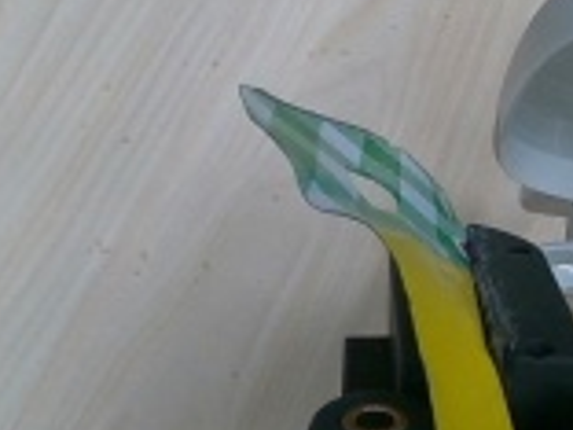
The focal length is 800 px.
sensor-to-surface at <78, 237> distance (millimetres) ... 290
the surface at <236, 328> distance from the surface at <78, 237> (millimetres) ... 65
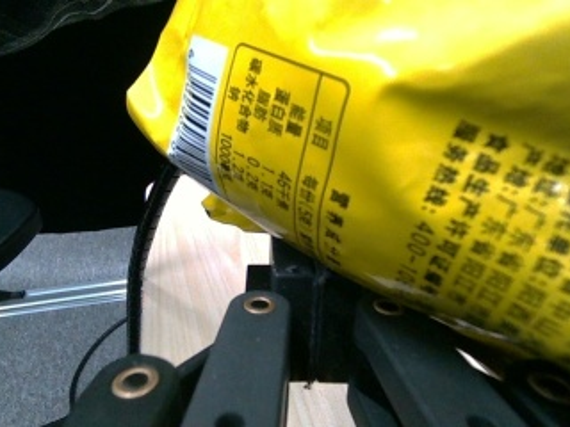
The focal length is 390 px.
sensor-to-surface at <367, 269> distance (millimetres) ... 82
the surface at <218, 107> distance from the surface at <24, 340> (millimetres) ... 1174
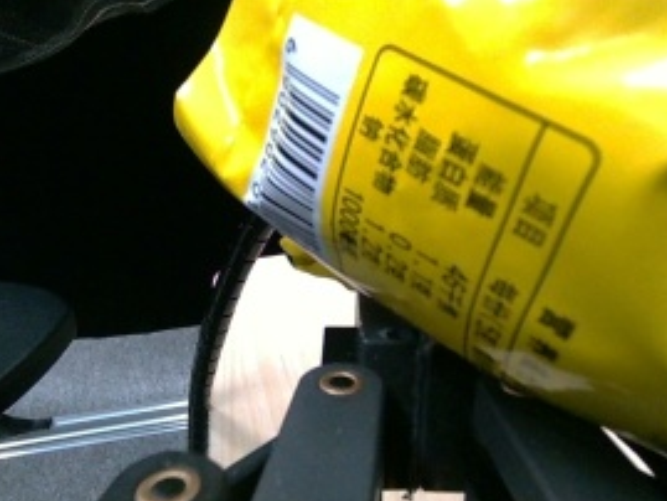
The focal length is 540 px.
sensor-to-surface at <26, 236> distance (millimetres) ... 962
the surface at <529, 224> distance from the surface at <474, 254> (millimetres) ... 7
